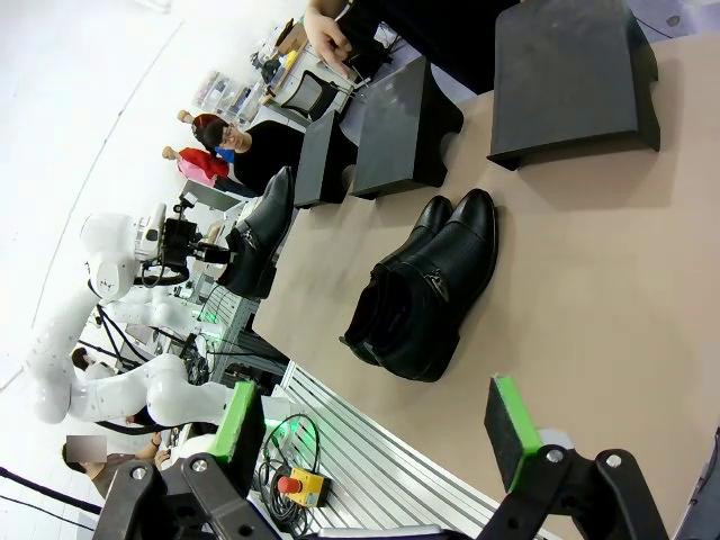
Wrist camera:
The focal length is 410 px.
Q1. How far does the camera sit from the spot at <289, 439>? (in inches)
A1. About 40.1 in.

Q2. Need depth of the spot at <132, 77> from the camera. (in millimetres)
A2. About 4612 mm.

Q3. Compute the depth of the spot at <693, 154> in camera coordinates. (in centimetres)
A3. About 30.3 cm.

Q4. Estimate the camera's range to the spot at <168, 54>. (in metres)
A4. About 4.878 m.

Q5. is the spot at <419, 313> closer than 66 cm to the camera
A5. Yep.

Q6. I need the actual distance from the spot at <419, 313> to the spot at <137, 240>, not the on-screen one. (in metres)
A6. About 0.560 m.

